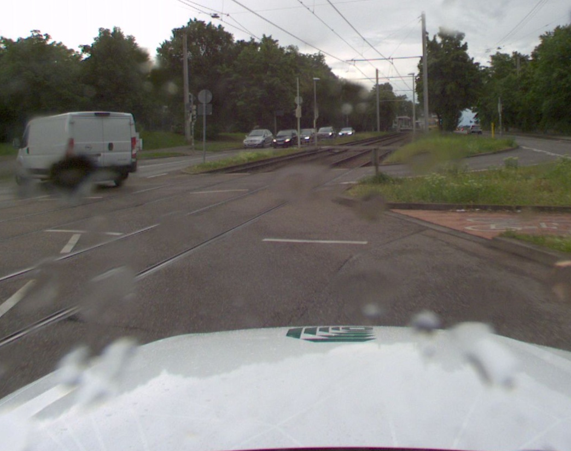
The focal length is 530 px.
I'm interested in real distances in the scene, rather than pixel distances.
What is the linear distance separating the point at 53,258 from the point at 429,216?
5.49m

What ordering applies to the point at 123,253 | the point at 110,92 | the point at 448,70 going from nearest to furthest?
the point at 123,253 < the point at 110,92 < the point at 448,70

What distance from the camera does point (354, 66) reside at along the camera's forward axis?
43944 millimetres

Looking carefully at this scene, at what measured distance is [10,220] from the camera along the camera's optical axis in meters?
10.6

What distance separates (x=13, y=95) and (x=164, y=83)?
21.5 m

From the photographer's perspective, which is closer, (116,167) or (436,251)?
(436,251)

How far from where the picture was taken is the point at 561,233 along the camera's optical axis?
587cm

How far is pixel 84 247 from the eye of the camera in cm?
771

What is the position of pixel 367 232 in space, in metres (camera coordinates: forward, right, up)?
(7.76, 1.20, -0.08)

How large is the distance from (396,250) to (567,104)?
4986 centimetres

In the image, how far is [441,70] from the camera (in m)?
49.2

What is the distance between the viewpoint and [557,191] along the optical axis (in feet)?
31.6

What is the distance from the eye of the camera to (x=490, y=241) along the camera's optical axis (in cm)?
648

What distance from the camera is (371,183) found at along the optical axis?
12435 millimetres

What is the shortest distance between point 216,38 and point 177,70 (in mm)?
5365

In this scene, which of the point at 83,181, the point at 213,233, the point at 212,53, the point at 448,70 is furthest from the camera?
the point at 212,53

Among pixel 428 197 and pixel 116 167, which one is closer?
pixel 428 197

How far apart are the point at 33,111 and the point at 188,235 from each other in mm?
38556

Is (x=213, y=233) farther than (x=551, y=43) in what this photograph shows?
No

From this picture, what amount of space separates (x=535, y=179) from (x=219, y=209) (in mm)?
7305

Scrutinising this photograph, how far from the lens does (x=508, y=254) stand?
6.12 m

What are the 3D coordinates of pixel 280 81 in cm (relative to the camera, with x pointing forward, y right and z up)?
(5529, -48, 1523)

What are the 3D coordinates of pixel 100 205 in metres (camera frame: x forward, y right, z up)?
(12.47, -4.14, 0.51)
